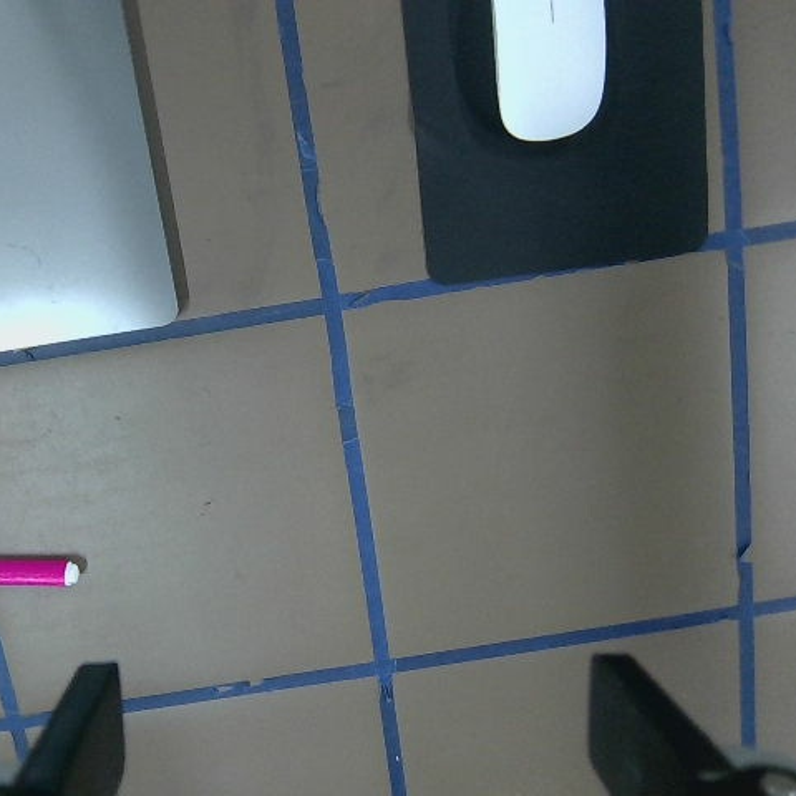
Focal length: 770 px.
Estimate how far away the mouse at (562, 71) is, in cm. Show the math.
Physical span ≈ 5.8 cm
Opposite edges: (496, 71), (604, 71)
Span in pixels = 604 - 496 = 108 px
Distance from the camera = focal length * physical span / span in pixels = 770 * 5.8 / 108 = 41.4 cm
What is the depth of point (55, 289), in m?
0.441
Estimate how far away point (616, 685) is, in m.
0.133
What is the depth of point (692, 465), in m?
0.478
